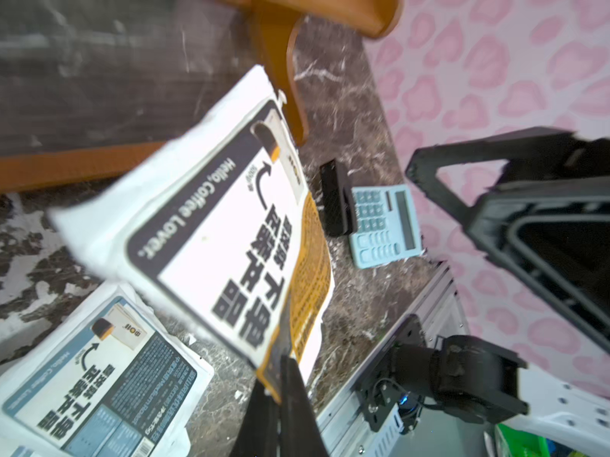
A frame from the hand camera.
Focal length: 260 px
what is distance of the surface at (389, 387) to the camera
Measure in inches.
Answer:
15.7 inches
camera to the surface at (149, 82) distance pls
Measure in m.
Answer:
0.233 meters
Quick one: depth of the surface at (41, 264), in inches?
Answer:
6.6 inches
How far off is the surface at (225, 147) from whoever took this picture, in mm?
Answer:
87 millimeters
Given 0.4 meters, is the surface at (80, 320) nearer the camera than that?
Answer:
Yes
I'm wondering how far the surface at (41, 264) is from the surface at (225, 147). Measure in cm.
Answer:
18.9 centimeters
